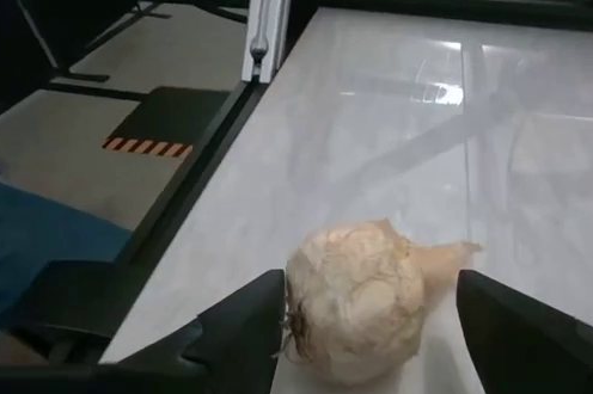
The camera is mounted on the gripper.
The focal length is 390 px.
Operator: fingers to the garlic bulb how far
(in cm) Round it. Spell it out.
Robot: Two centimetres
